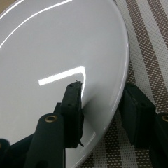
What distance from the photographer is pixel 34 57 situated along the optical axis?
0.17 metres

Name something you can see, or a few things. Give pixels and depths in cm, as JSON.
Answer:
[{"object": "plate", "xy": [44, 52], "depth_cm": 16.6}]

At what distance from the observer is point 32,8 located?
0.626 ft

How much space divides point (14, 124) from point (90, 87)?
0.08 meters

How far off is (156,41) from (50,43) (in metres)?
0.11

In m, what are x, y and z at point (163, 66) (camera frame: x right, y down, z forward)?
(0.071, -0.015, 0.133)

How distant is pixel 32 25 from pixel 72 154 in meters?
0.16

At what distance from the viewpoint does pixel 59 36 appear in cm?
16.3

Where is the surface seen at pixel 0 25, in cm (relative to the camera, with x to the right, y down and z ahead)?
(-10.7, -7.5, 19.7)

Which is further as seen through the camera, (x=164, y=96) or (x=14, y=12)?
(x=14, y=12)

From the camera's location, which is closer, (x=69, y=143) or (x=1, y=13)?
(x=69, y=143)

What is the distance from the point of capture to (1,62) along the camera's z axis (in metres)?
0.19

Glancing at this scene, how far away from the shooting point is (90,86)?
0.10 metres

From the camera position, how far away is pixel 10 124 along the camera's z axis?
0.437ft

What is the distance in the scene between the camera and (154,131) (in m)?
0.07

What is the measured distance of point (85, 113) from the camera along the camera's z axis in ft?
0.30

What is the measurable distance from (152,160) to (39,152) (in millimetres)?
53

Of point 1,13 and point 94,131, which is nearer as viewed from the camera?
point 94,131
